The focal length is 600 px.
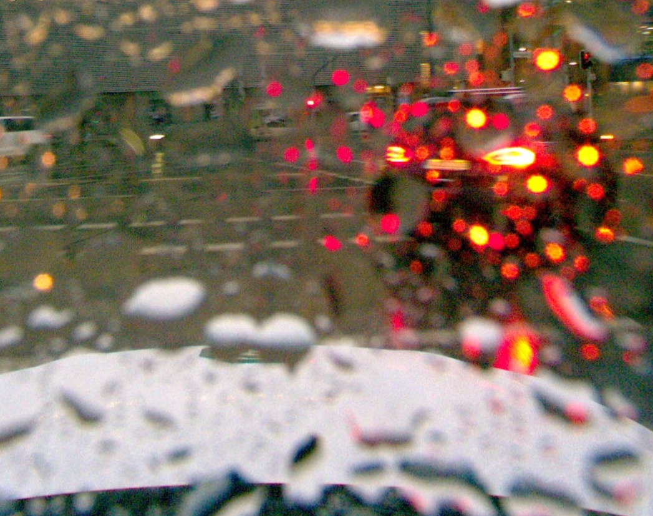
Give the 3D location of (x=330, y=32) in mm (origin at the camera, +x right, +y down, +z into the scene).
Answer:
(365, -20351, 53817)

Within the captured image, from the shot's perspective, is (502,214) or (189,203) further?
(189,203)

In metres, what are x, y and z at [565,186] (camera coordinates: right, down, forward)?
(2.64, -0.83, 7.28)

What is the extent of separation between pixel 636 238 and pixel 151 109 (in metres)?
51.6

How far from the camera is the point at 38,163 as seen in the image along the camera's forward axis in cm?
2357

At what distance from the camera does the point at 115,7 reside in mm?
50516

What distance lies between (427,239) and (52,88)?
53.6m

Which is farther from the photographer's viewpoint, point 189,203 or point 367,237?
point 189,203

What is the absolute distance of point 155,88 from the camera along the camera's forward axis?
5260 centimetres

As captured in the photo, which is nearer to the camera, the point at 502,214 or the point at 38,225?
the point at 502,214

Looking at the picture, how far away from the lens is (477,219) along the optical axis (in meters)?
6.79

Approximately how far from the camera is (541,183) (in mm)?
6614

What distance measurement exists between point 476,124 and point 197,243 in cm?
340

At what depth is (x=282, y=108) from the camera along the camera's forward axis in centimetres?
5534

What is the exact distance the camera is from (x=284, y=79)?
54.3 meters

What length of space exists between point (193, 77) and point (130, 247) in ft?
163

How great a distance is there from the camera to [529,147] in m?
6.63

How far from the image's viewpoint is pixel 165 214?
9314 millimetres

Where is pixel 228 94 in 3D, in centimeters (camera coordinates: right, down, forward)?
(-922, -1479, 5436)

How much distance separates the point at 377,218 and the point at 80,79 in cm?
5249

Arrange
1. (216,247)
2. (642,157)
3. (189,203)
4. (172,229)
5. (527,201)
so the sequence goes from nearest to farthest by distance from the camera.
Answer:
(527,201) → (216,247) → (172,229) → (189,203) → (642,157)

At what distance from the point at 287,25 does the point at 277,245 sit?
166ft

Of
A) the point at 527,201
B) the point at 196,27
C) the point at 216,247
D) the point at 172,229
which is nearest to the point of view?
the point at 527,201
